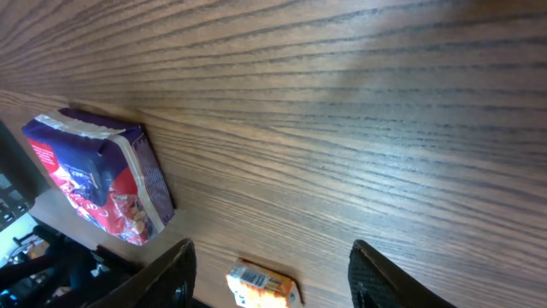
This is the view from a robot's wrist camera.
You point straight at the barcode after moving 0.017 m to the left and 0.163 m down.
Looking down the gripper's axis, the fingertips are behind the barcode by 0.132 m.
